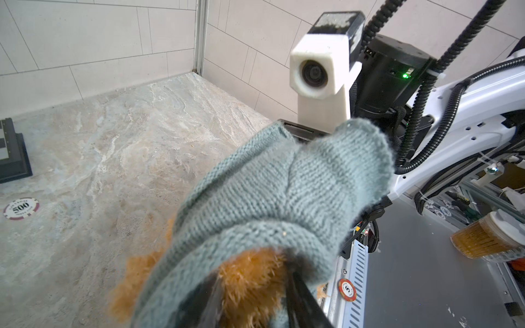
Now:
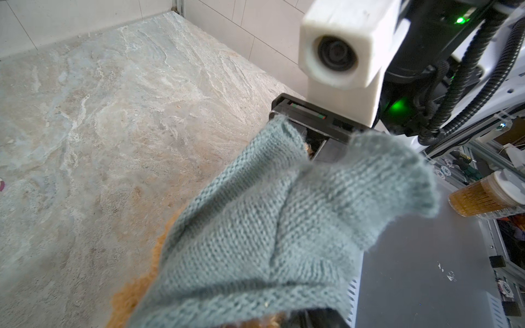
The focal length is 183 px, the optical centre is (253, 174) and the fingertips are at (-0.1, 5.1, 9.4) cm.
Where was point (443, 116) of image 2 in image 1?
[404, 150]
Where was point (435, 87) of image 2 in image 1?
[398, 127]
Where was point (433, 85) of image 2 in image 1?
[396, 124]
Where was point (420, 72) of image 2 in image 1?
[384, 111]
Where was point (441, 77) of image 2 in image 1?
[400, 119]
